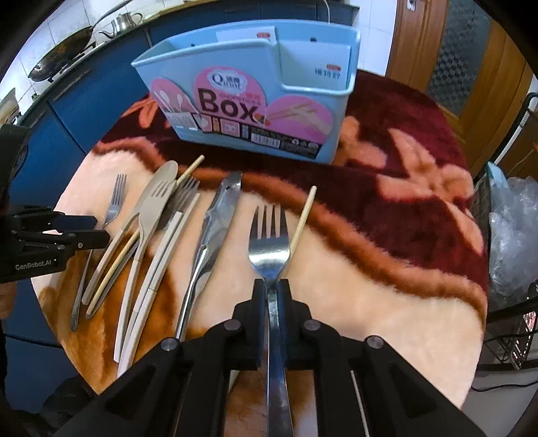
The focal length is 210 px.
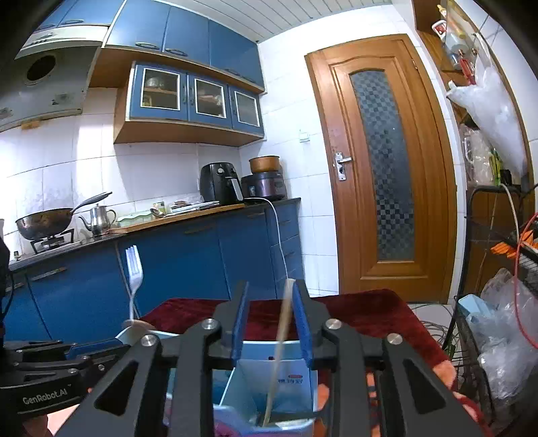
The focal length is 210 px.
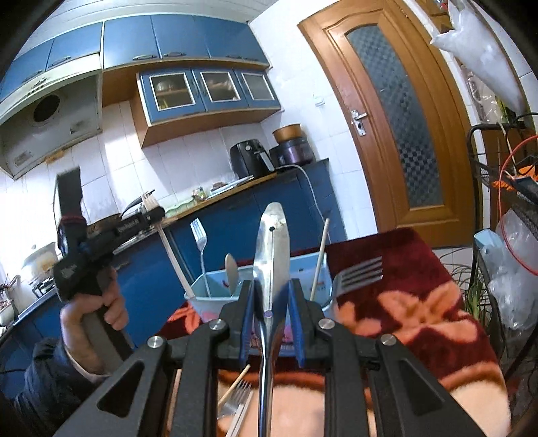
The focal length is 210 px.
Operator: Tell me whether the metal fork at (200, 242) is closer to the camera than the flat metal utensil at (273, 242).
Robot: no
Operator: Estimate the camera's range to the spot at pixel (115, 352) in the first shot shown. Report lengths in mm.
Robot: 106 mm
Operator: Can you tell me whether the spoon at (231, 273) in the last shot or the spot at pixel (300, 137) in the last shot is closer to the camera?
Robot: the spoon at (231, 273) in the last shot
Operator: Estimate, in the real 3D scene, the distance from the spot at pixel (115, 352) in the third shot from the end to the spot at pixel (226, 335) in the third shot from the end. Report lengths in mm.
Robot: 123 mm
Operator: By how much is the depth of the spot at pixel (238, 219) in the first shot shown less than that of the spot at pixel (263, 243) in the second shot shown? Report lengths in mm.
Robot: 1050 mm
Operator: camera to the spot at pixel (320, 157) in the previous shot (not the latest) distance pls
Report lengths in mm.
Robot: 1348 mm
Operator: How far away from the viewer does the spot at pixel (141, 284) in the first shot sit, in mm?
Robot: 138 mm
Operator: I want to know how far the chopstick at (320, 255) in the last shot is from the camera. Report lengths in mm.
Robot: 225 mm
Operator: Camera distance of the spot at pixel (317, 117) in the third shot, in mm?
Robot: 1357 mm
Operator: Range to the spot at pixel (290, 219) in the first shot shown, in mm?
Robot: 151 mm
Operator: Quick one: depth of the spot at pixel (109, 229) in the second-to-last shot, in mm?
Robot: 832 mm
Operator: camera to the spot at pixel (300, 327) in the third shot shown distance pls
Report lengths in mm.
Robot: 81 mm
